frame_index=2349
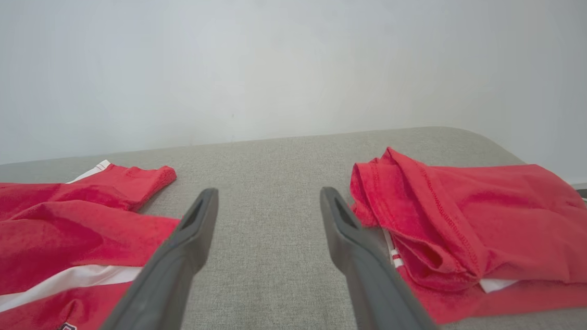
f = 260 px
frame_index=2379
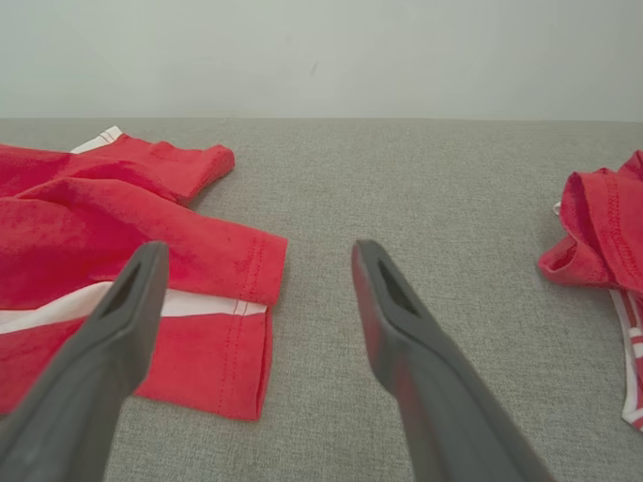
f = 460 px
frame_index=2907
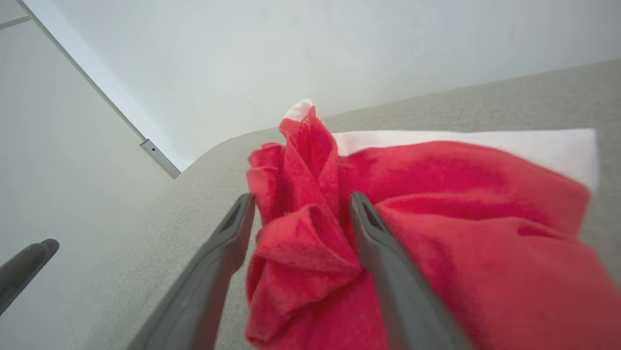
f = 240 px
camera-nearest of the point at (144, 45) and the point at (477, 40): the point at (477, 40)
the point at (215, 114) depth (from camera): 29 inches
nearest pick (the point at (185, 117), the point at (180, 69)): the point at (180, 69)
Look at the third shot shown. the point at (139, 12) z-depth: 23 inches
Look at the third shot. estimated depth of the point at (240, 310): 6 inches
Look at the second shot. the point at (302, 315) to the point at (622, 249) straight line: 6 inches
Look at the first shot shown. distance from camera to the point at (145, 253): 8 inches
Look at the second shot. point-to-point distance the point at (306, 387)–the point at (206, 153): 8 inches
